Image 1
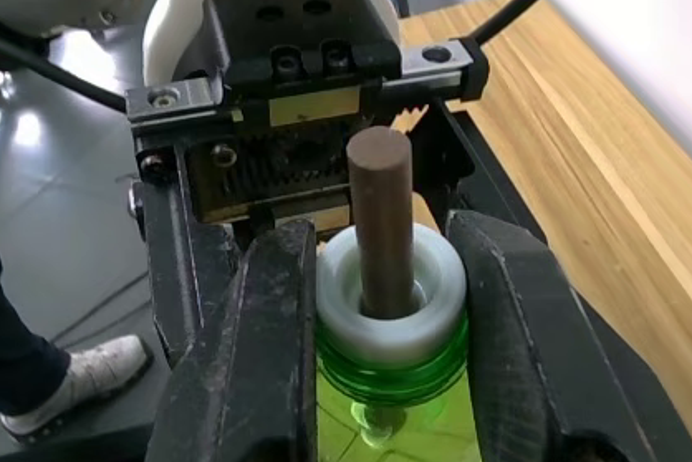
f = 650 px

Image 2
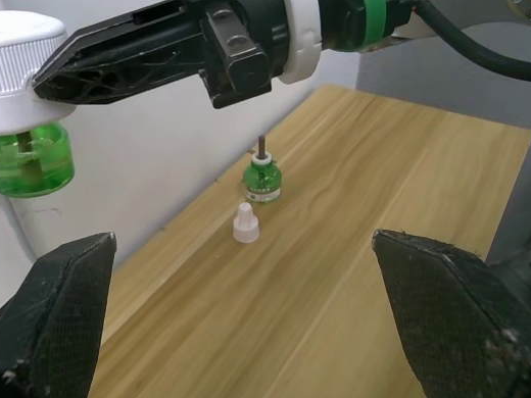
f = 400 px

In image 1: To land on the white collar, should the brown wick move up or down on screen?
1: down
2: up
1
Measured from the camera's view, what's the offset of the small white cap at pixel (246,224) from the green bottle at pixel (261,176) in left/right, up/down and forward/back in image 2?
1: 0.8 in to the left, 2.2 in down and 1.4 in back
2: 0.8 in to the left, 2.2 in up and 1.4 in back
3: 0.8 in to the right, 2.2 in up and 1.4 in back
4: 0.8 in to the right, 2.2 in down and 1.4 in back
1
